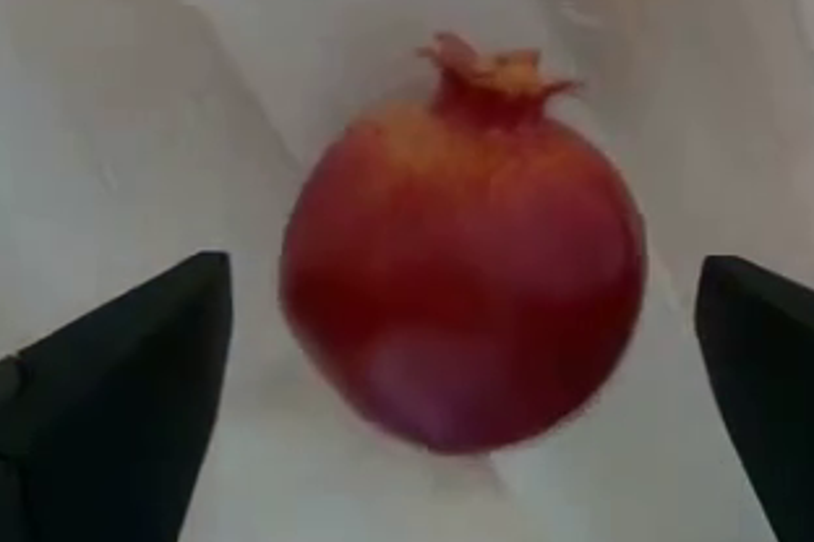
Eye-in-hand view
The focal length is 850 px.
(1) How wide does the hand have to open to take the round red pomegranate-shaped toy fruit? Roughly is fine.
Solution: 5 cm
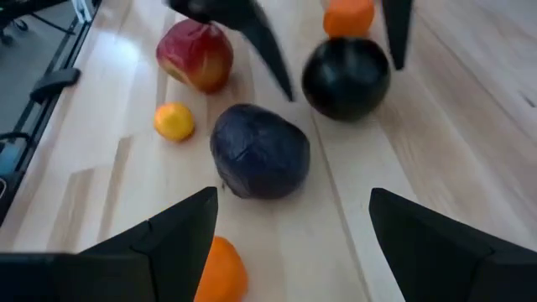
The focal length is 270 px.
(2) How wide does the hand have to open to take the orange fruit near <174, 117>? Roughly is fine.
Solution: 3 cm
